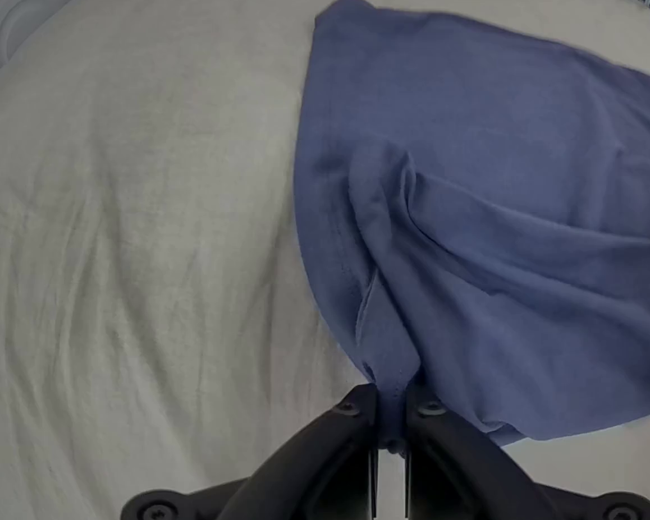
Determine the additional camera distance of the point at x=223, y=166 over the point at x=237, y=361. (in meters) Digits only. 0.042
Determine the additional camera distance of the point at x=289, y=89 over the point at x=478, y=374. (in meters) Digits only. 0.077
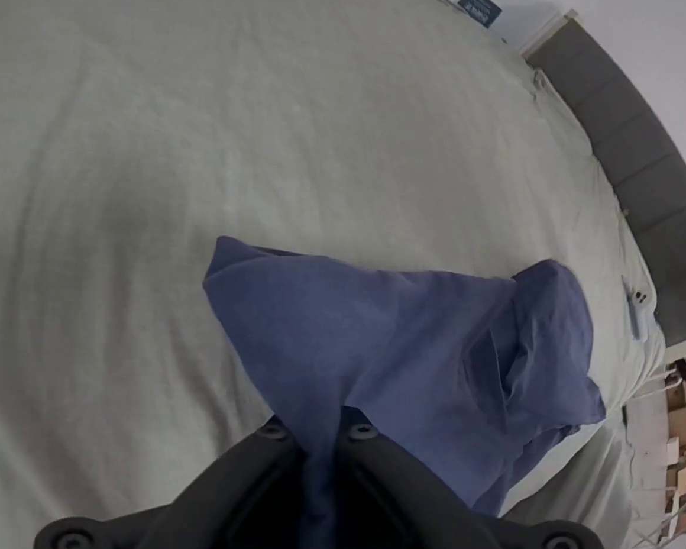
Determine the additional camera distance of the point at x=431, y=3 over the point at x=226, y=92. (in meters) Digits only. 0.469
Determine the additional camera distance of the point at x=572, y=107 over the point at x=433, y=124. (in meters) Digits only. 0.517
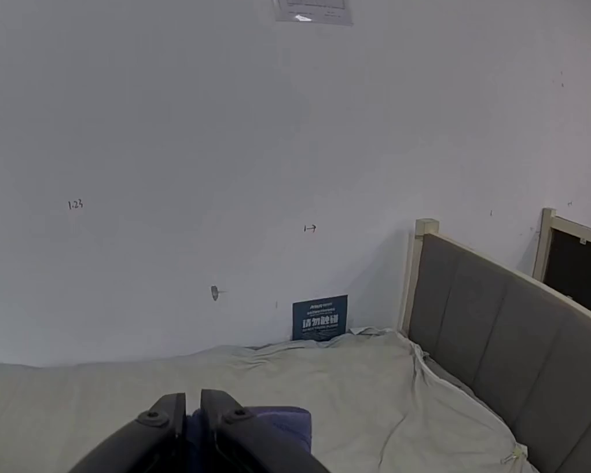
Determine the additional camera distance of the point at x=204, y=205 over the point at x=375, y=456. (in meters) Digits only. 0.267
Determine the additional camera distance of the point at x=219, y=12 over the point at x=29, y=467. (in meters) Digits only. 0.309
